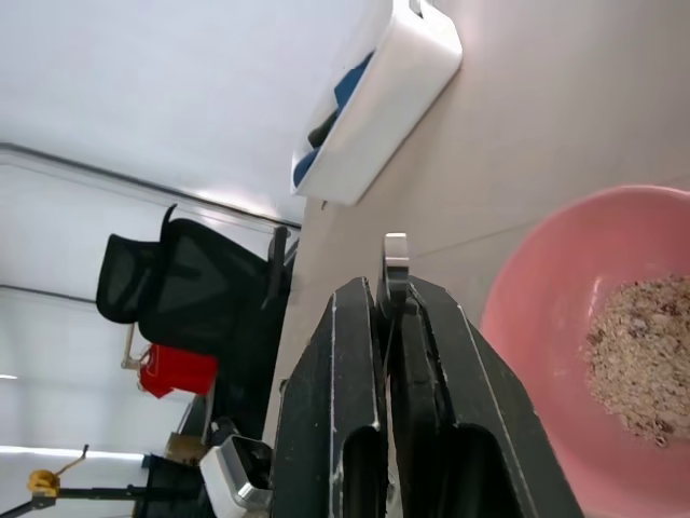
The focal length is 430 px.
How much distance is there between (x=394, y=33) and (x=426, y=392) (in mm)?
405

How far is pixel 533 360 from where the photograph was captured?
0.230 meters

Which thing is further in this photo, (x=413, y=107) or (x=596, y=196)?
(x=413, y=107)

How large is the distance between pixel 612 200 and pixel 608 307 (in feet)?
0.190

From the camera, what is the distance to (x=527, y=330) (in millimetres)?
233

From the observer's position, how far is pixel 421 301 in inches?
3.15

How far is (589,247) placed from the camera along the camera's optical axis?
0.212m

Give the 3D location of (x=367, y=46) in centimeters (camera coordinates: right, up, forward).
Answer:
(3.4, 25.6, 51.2)

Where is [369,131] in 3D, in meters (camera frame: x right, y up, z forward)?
(0.034, 0.144, 0.482)

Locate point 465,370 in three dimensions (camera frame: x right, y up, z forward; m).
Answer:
(0.019, -0.017, 0.064)

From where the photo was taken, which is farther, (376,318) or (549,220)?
(549,220)

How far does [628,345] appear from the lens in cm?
20.3

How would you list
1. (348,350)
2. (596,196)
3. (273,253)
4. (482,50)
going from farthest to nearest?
1. (273,253)
2. (482,50)
3. (596,196)
4. (348,350)

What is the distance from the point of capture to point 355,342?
0.069 m

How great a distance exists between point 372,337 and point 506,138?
318mm

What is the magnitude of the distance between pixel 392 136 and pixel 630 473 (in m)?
0.394

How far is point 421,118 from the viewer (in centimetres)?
47.5

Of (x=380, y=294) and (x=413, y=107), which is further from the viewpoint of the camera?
(x=413, y=107)

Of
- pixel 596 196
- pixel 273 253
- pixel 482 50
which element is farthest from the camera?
pixel 273 253

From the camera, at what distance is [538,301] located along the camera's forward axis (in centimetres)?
23.1

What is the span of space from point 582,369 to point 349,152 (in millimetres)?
357

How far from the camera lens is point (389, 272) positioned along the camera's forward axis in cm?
7.4

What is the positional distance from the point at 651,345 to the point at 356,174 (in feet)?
1.296
